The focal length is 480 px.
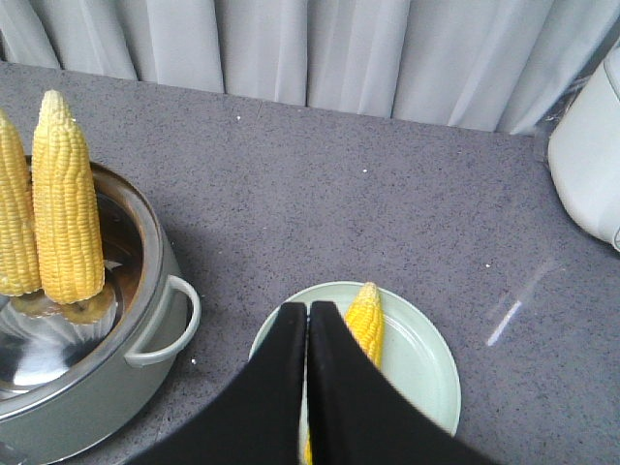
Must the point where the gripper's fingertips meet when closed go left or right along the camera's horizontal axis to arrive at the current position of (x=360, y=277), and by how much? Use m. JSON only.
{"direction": "right", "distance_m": 0.058}

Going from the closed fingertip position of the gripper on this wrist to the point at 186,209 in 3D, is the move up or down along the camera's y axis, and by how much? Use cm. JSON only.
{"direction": "up", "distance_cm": 4.0}

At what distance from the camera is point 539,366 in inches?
19.56

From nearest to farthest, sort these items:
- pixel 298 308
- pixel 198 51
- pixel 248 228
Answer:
pixel 298 308 < pixel 248 228 < pixel 198 51

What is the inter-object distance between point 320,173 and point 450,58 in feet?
0.772

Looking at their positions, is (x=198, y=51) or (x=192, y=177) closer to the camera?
(x=192, y=177)

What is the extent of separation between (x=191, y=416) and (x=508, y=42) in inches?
22.04

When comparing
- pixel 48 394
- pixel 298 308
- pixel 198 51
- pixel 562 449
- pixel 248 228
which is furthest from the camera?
pixel 198 51

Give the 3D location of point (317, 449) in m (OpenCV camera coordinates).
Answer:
(0.001, 0.043, 0.089)

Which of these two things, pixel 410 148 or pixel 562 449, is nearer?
pixel 562 449

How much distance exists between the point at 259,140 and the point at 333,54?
158mm

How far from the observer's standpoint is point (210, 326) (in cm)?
49.6

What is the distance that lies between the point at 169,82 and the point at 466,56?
16.86 inches

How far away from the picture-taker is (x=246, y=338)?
0.492 meters

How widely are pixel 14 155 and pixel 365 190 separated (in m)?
0.394

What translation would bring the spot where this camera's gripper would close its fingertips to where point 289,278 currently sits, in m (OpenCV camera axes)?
(-0.023, 0.038, 0.416)

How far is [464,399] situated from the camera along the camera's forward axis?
471 millimetres

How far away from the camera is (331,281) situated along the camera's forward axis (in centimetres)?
53.8

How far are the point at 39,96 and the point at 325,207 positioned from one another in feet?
1.470

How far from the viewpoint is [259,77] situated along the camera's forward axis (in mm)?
707

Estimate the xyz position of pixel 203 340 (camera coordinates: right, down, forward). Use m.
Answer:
(-0.106, 0.124, 0.487)

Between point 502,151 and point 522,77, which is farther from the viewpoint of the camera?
point 502,151

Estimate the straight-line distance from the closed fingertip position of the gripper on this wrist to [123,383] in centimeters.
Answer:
29.7

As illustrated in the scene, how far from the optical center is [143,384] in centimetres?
39.3

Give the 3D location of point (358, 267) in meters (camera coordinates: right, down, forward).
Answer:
(0.057, 0.058, 0.552)

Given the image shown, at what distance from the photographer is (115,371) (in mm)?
348

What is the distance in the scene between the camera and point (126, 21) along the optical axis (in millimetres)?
661
